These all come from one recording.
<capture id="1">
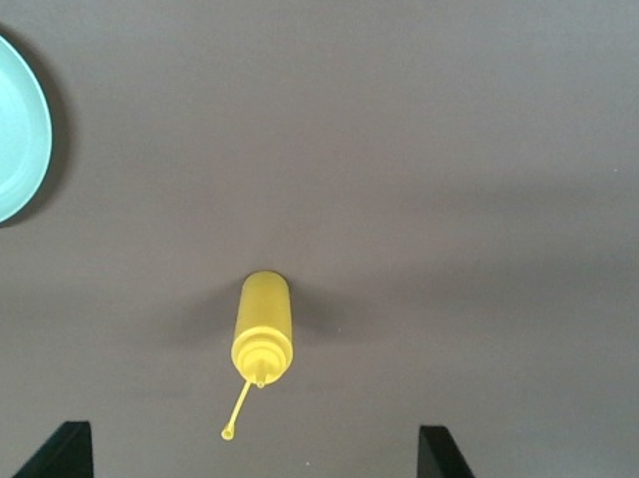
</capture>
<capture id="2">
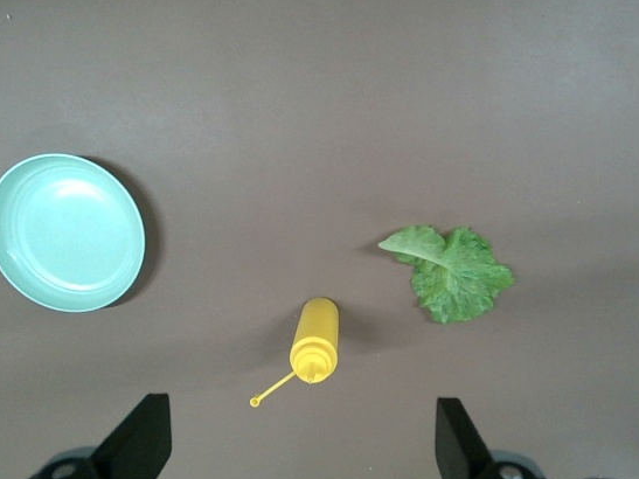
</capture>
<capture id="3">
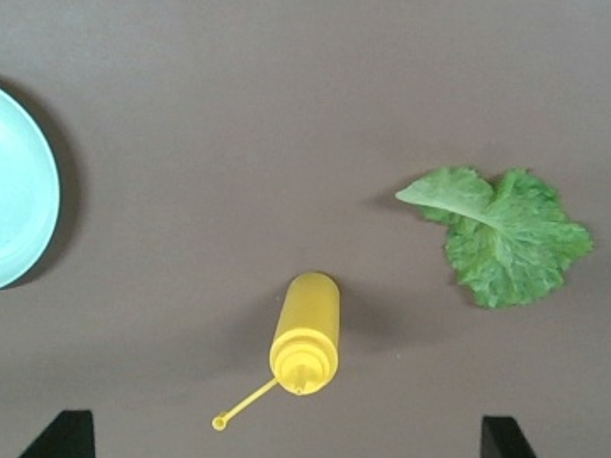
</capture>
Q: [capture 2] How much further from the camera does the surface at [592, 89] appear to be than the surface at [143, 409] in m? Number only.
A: 0.374
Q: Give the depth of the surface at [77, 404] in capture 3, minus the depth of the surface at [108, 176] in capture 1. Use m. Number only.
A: 0.121
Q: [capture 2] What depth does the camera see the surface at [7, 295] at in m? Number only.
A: 0.614
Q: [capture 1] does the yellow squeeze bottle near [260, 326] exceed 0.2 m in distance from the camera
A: Yes
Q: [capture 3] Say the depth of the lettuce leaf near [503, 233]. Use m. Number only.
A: 0.546
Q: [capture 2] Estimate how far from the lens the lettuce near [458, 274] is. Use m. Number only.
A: 0.544
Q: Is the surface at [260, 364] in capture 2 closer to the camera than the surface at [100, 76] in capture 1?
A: No
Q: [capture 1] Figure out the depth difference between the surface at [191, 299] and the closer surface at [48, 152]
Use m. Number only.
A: 0.078
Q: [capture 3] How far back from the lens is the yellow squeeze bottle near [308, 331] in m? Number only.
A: 0.456
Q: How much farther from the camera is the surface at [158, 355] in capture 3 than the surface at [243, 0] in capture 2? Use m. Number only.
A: 0.100
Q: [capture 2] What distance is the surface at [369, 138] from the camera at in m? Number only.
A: 0.540
